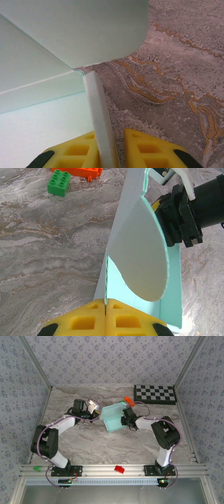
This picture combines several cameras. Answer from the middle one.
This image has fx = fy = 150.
Does the green brick near (x=59, y=182) have a width larger than 0.06 m? True or false?
false
Find the distance between the green brick near (x=59, y=182) and the camera. Measure in meters.
0.273
